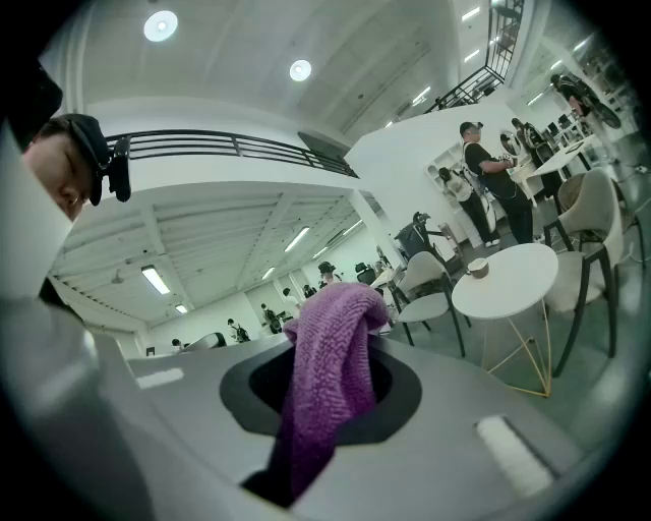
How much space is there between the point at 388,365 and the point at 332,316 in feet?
0.12

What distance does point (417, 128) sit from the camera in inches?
83.97

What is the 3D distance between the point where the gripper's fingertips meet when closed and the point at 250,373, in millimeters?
59

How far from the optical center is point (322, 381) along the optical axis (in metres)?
0.06

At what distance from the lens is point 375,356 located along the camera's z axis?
7.0 cm

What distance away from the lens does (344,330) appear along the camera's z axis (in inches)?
2.84

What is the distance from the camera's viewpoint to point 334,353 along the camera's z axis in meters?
0.07

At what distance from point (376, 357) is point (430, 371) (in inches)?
1.06

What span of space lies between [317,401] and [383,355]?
39mm

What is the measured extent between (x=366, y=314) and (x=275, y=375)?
2.34 inches

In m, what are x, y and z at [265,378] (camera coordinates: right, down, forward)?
(-0.029, 0.058, 0.061)

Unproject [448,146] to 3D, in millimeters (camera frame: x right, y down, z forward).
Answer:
(2143, -1987, 1949)

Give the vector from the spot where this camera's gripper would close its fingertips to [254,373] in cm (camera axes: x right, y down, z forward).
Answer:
(-2.5, -0.2, -5.2)

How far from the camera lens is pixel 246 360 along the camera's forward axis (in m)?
0.06

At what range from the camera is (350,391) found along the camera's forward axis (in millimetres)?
63

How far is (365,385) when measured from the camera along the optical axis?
65 mm

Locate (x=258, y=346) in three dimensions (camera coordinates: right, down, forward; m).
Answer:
(-0.037, 0.048, 0.073)

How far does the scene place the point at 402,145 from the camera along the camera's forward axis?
95.24 inches

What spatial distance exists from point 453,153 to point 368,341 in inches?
135.67
